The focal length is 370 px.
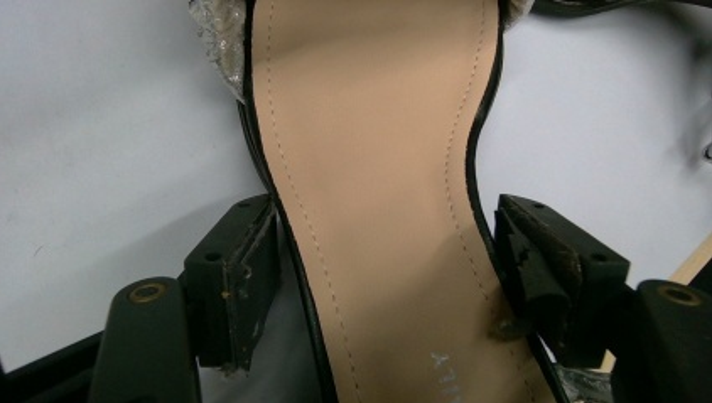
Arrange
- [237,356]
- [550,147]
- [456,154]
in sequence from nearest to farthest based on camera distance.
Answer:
[237,356]
[456,154]
[550,147]

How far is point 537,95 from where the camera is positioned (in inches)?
5.91

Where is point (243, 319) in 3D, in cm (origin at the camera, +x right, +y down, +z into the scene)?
(-2.2, 2.3, 7.1)

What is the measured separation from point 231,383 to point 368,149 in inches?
2.94

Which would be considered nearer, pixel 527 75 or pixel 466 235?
pixel 466 235

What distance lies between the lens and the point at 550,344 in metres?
0.07

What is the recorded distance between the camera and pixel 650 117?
16.6 centimetres

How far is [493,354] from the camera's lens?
7.5 centimetres

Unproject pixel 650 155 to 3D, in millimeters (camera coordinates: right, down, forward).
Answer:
(132, -20, 163)

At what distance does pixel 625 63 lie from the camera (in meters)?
0.17

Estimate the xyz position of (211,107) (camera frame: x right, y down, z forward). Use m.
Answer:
(-0.045, -0.029, 0.114)

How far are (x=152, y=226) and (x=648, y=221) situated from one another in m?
0.19

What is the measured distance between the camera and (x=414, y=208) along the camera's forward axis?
0.281ft

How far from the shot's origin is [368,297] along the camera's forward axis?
0.08 metres

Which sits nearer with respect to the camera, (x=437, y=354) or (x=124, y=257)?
(x=437, y=354)

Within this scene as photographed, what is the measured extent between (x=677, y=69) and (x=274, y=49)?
0.20 metres

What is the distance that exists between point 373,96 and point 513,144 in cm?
7.6

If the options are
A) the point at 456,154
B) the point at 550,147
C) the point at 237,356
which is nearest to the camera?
the point at 237,356

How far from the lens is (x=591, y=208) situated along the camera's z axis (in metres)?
0.15

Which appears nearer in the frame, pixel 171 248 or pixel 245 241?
pixel 245 241

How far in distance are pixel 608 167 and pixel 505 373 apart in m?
0.12

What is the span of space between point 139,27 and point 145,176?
4.7 centimetres

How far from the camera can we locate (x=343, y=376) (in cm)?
7.4
